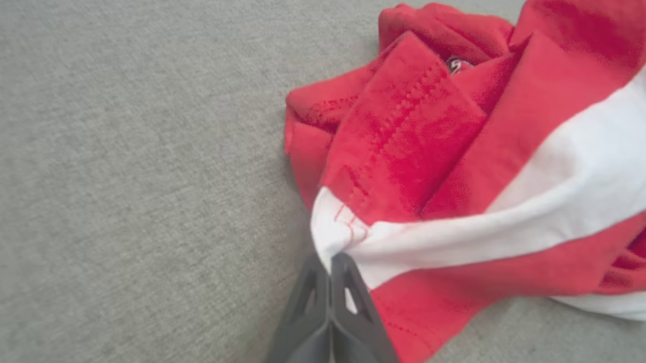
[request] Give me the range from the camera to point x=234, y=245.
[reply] 11.4 cm.
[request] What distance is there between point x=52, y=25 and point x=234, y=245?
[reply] 10.9 cm.
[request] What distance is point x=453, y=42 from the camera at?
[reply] 16.8 cm.
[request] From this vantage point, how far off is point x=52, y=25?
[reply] 14.7 cm.
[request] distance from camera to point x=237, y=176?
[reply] 13.1 cm.
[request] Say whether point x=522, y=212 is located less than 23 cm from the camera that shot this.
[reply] Yes.
